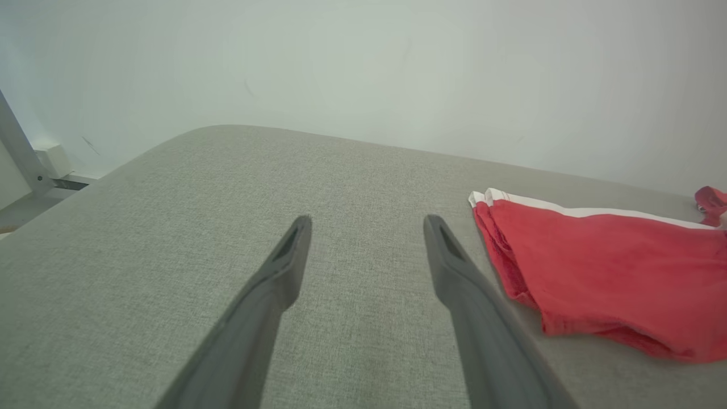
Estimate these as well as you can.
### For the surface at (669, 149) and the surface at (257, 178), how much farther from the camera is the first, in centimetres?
24.4 centimetres

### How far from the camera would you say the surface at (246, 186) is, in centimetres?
29.3 centimetres

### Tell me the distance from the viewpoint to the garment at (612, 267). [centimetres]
22.0 centimetres

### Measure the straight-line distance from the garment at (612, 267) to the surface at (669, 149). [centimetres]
58.5 centimetres

